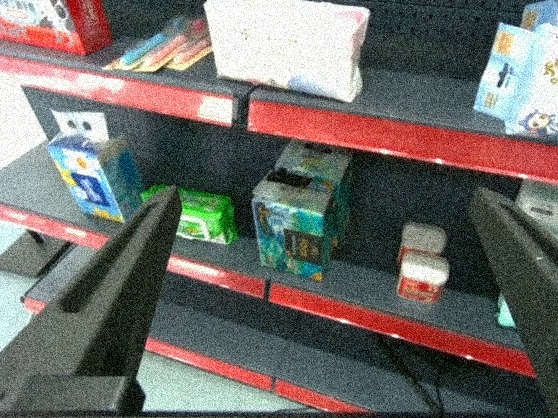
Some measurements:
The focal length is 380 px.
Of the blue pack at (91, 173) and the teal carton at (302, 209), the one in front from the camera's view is the teal carton.
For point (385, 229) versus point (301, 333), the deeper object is point (301, 333).
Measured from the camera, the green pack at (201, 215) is 762 millimeters away.
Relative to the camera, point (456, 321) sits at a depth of 668 millimeters.
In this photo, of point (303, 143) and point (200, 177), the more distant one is point (200, 177).
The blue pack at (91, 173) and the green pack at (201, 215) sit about 235 millimeters from each other.
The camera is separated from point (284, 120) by 490 millimeters.
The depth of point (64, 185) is 947 millimeters.
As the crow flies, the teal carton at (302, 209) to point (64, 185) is 637 millimeters.
